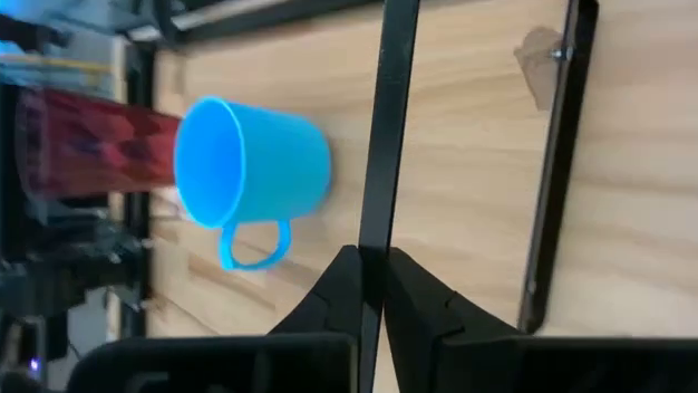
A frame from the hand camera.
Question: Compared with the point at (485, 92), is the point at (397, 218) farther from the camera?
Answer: Yes.

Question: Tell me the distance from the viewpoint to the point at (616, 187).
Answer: 22.2 centimetres.

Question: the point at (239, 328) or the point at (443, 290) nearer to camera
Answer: The point at (443, 290).

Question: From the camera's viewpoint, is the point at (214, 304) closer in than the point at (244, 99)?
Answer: No.

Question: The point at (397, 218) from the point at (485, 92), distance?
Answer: 12.2 centimetres.

